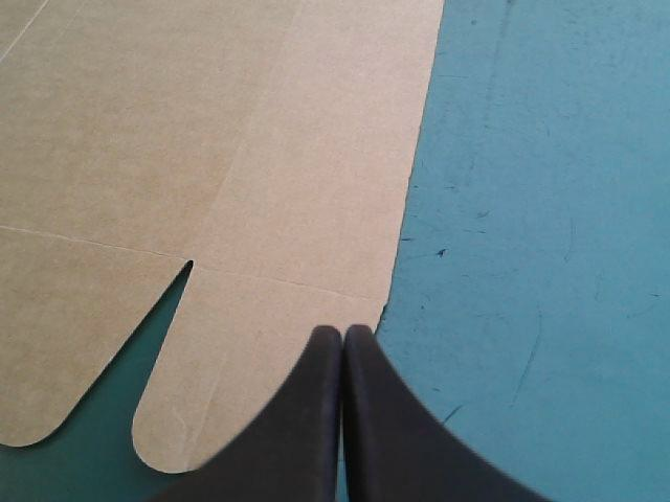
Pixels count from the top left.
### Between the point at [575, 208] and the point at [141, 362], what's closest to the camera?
The point at [141, 362]

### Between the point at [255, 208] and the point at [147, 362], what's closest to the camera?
The point at [147, 362]

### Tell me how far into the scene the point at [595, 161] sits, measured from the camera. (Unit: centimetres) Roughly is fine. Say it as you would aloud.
Twenty-nine centimetres

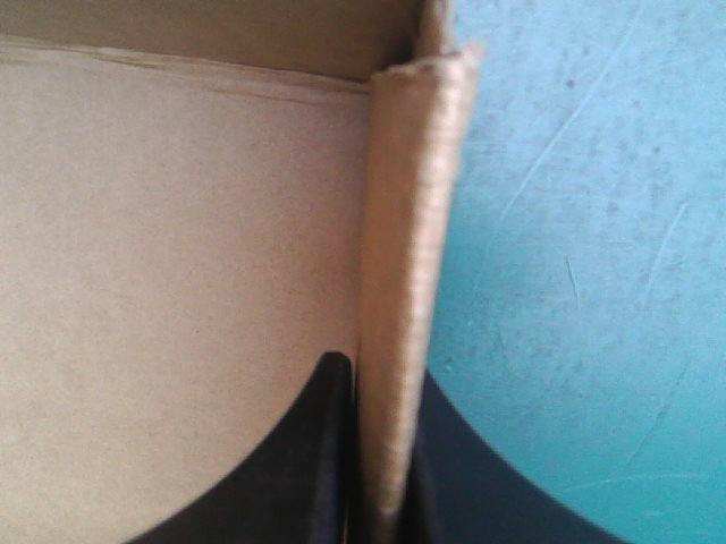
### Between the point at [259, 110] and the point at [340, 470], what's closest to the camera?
The point at [340, 470]

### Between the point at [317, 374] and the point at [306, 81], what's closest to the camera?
The point at [317, 374]

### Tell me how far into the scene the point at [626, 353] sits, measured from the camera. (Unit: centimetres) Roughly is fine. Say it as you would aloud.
Seventeen centimetres

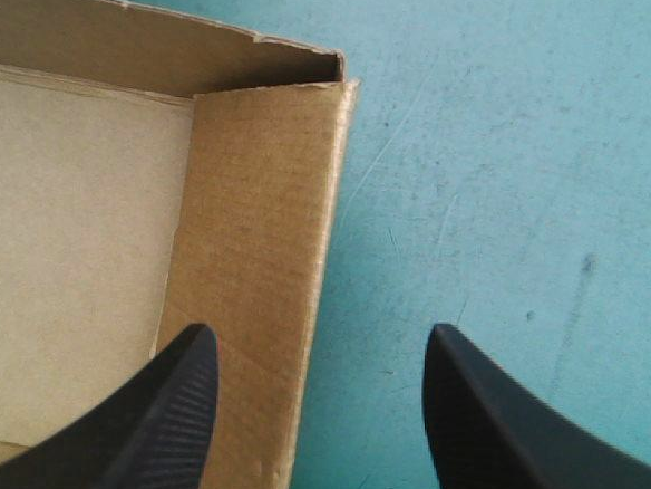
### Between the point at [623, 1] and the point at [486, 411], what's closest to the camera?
The point at [486, 411]

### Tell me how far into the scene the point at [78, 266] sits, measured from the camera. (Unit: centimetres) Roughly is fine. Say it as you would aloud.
Twenty-five centimetres

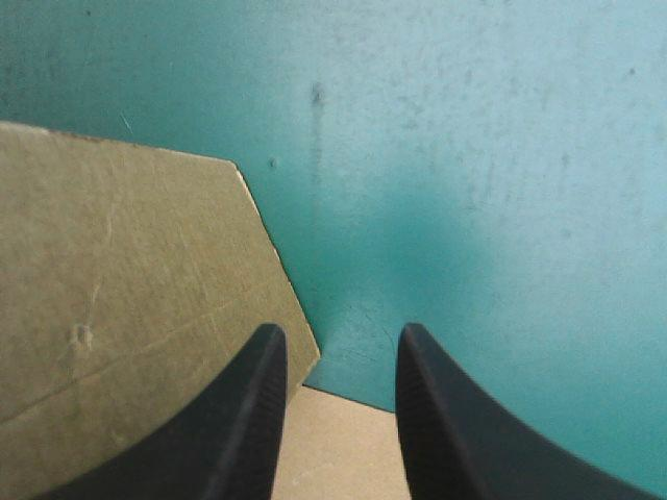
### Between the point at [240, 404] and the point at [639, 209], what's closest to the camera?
The point at [240, 404]

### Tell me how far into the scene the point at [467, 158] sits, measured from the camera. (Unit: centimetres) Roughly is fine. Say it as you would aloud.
Twenty-three centimetres

